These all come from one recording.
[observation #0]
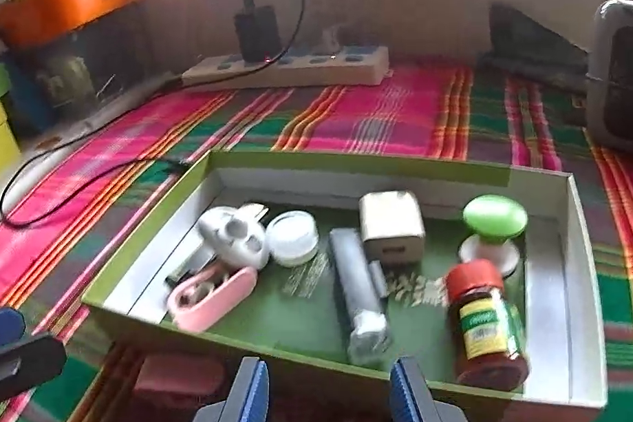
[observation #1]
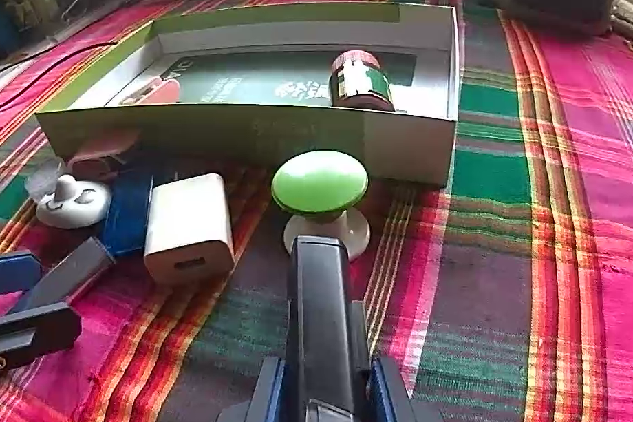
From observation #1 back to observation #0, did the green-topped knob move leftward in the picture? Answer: No
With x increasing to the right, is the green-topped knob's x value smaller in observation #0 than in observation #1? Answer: No
